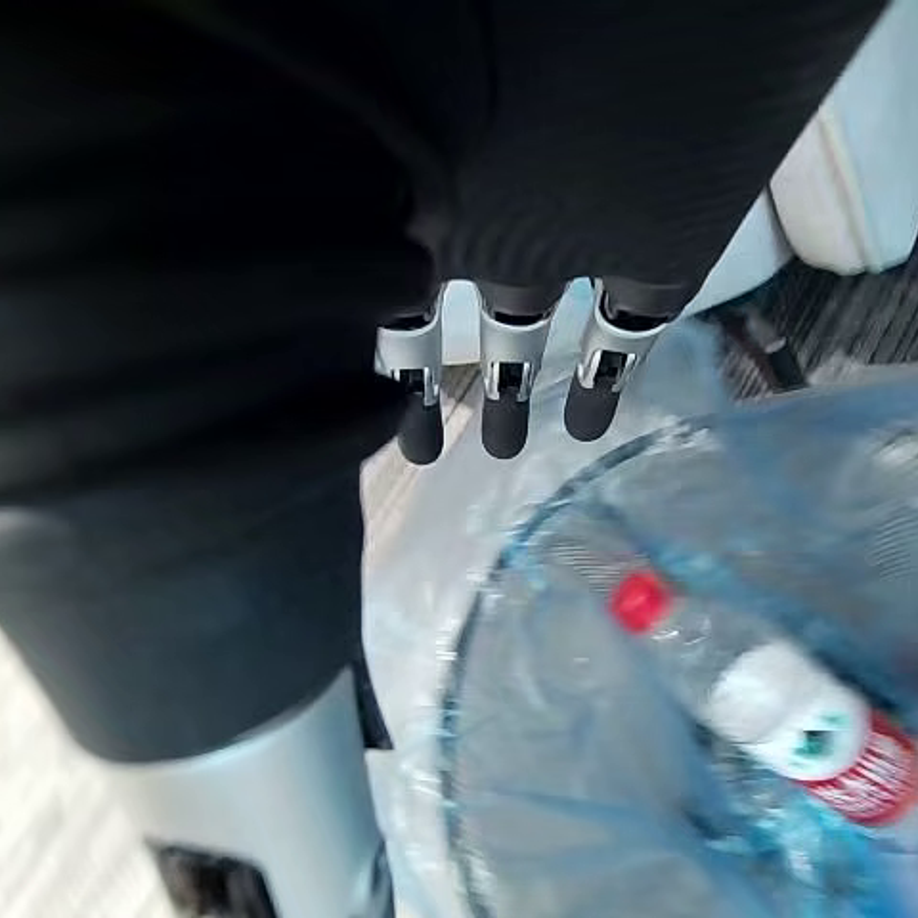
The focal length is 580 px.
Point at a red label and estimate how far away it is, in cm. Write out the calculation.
Position in the image: (882, 785)
Edges: (837, 810), (911, 741)
Apparent size = √((911 - 837)² + (810 - 741)²) = 101 px
Actual size ≈ 4.3 cm
Depth = focal length × actual size / apparent size = 580 × 4.3 / 101 = 24.7 cm
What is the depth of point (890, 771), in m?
0.239
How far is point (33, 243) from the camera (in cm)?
3.9
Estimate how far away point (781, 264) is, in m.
0.449
